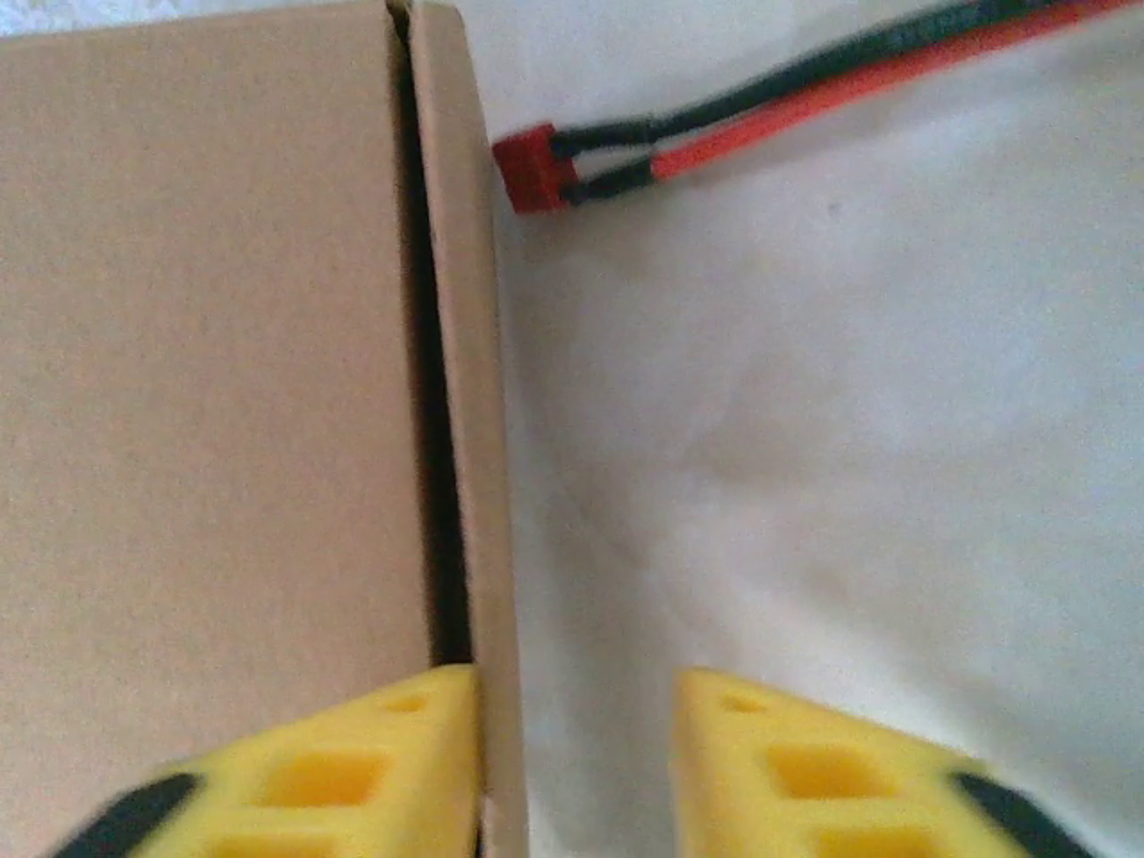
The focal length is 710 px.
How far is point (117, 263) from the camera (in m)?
0.085
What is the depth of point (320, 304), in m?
0.084
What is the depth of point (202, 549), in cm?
8.9
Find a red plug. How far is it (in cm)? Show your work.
Pixel: (533, 174)
Endpoints: (523, 133), (551, 210)
Apparent size = sqrt((551 - 523)**2 + (210 - 133)**2) = 82 px
Actual size ~ 1.3 cm
Distance = focal length * actual size / apparent size = 710 * 1.3 / 82 = 11.3 cm
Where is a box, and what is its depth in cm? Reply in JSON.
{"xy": [256, 496], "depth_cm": 8.8}
